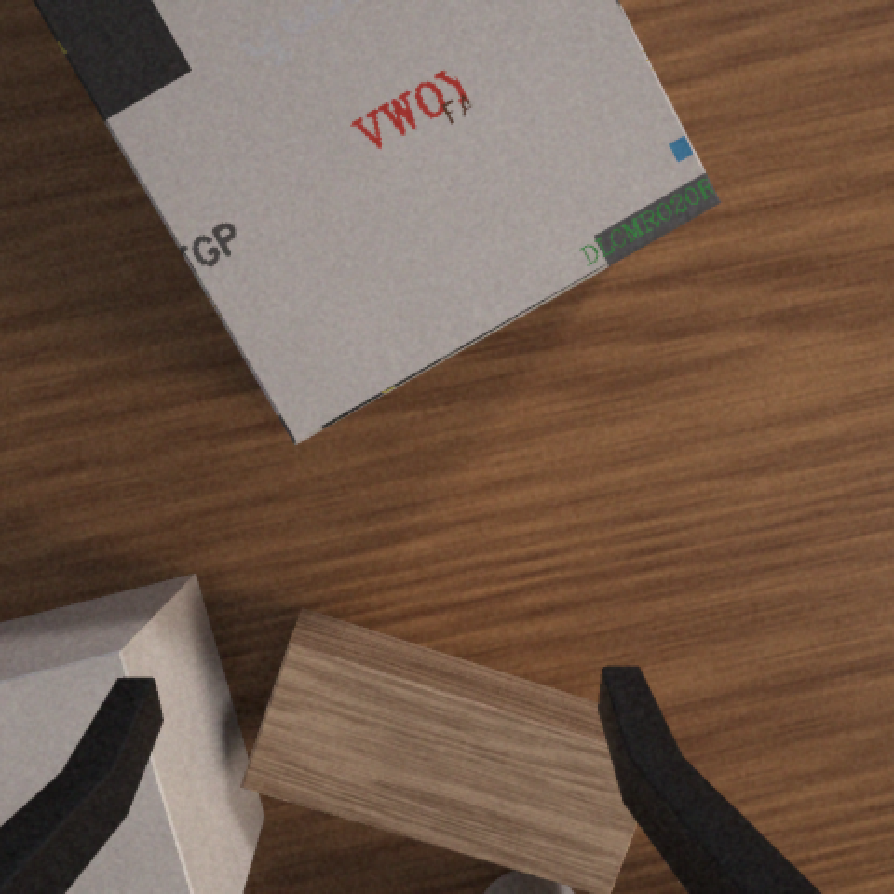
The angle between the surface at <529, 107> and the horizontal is 0°.
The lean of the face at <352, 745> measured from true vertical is 90°.
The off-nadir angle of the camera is 7°.
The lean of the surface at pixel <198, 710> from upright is 0°.
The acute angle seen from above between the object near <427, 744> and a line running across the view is 19°.
